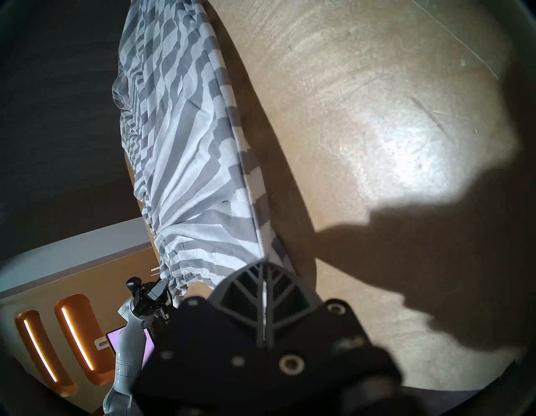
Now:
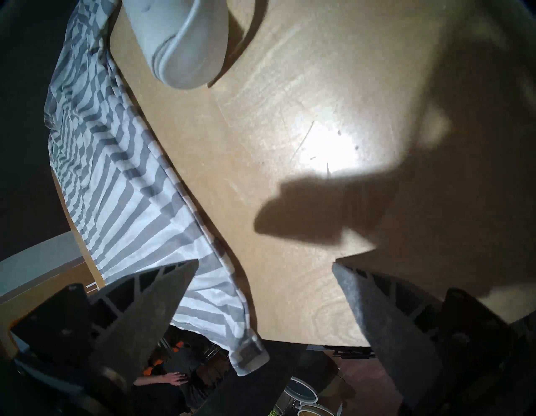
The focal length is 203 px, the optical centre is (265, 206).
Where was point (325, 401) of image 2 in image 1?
out of view
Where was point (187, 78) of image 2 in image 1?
out of view
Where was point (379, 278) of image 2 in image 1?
on the gripper
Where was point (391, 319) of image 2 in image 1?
on the gripper
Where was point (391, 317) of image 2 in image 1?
on the gripper
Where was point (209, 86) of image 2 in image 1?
out of view
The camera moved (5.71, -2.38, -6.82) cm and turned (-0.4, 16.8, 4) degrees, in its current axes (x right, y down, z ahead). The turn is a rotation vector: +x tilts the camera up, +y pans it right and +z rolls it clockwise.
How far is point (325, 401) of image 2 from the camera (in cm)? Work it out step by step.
In image 1: out of view, so can't triangulate
Depth: about 103.2 cm
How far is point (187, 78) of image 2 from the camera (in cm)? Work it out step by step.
In image 1: out of view, so can't triangulate
Depth: about 10.8 cm
